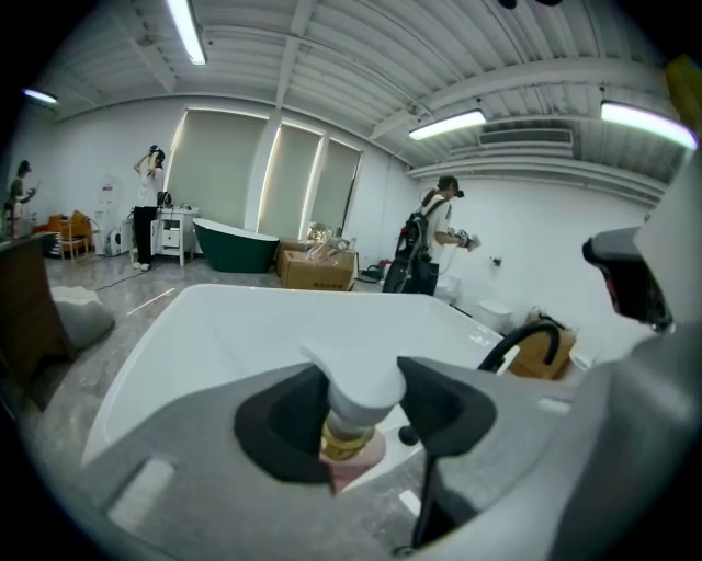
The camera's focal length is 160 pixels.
Could you tell me how far apart point (496, 266) and point (252, 238) really are? (Unit: metres)
Answer:
3.86 m
Tell me the distance from the camera to point (499, 272). (Unit: metres)
Answer:
2.35 m
Tell me if point (476, 306) is farther away than point (441, 224). Return a boolean.
Answer:
True
What's the distance from my viewpoint to point (252, 238)? (Unit: metres)
Answer:
1.98 m
What's the z-distance of point (279, 278) from the camera? (Unit: metres)
Answer:
2.17 m
If you stretched a string from point (499, 272) straight to point (476, 306), how long would it be? (Unit: metres)
Answer:
0.74 m
